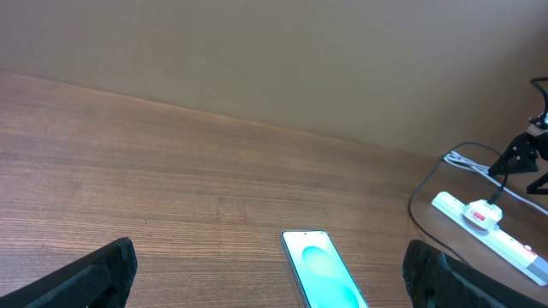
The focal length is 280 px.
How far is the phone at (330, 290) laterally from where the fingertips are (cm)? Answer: Best guess: 6.1 centimeters to the right.
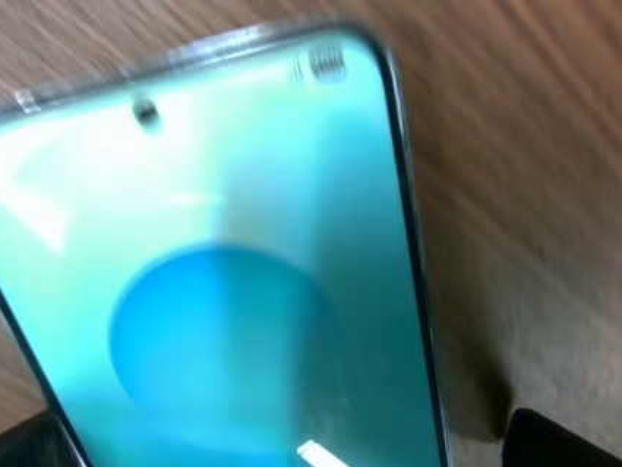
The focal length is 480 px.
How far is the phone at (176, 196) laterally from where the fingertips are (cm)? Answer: Best guess: 1.9 centimeters to the left.
